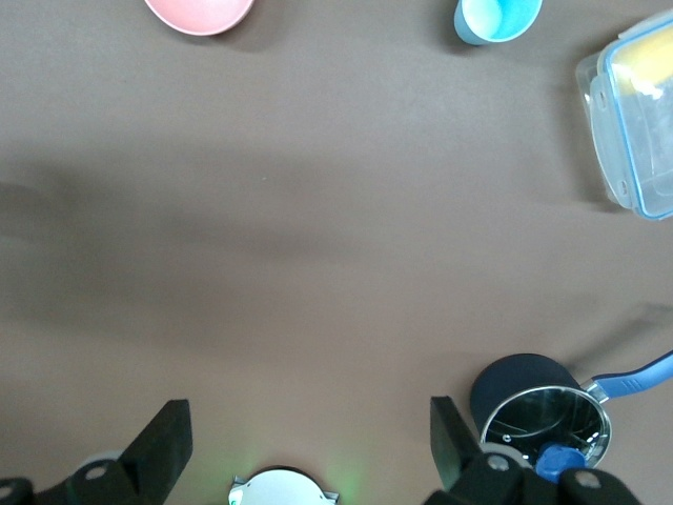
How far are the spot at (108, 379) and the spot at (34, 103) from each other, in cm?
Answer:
It's about 41.8 centimetres.
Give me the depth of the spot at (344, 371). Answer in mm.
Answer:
The spot at (344, 371) sits about 626 millimetres away.
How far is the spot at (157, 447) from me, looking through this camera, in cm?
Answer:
Close to 12.1 centimetres.
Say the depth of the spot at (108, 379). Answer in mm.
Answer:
It's 651 millimetres away.
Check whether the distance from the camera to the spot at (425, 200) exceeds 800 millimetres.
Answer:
No
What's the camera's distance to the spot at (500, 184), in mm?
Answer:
That's 528 millimetres.
